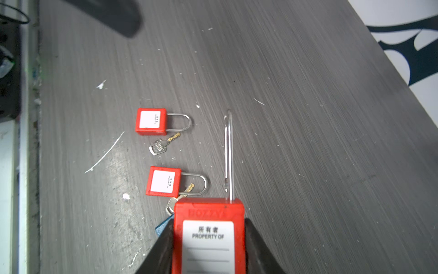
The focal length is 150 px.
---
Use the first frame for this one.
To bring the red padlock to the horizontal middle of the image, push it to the right.
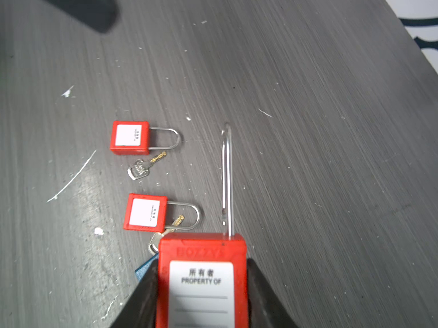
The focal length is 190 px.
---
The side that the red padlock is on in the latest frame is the left.
